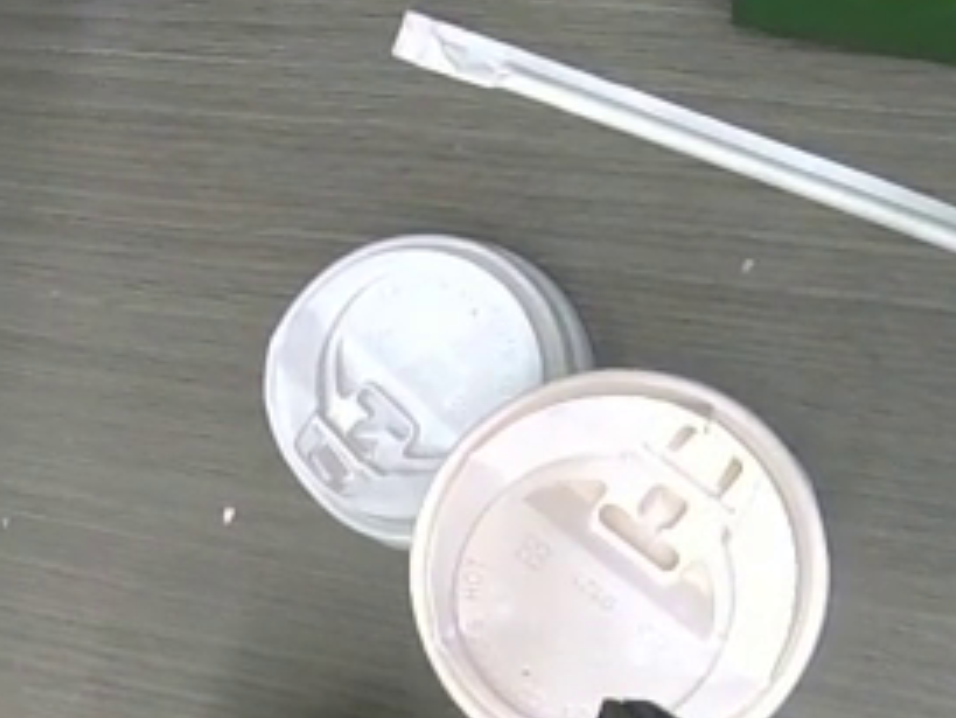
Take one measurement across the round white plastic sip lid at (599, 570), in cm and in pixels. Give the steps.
Physical size ≈ 8.8 cm
Opposite edges: (413, 605), (823, 529)
Size in pixels = √((823 − 413)² + (605 − 529)²) = 417 px
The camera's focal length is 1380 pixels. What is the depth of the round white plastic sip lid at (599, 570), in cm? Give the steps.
Distance = focal length × physical size ÷ size in pixels = 1380 × 8.8 ÷ 417 = 29.1 cm
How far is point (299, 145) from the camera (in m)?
0.429
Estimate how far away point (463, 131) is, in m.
0.414
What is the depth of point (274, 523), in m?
0.436
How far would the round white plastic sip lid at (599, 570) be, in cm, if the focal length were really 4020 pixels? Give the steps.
Distance = focal length × physical size ÷ size in pixels = 4020 × 8.8 ÷ 417 = 84.8 cm
